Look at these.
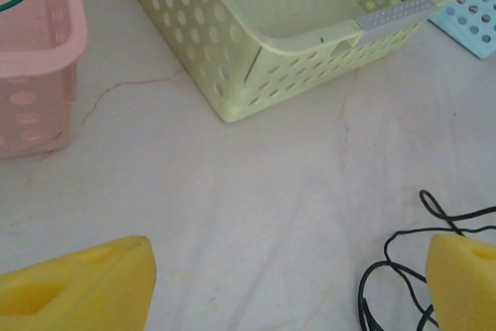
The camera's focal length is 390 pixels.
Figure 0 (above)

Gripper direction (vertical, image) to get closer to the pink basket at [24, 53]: up.
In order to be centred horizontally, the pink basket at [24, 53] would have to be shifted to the right.
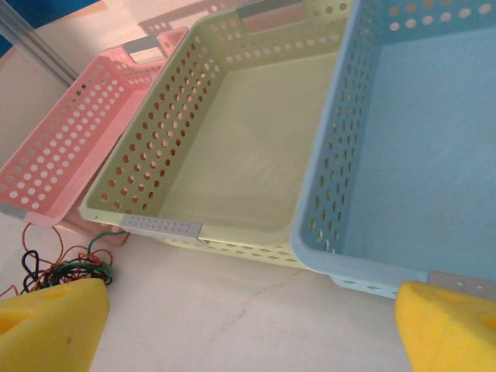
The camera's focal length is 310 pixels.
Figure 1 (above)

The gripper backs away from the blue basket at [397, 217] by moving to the left.
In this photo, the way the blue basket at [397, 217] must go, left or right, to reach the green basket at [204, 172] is left.
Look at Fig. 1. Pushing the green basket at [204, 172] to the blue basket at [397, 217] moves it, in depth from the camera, closer
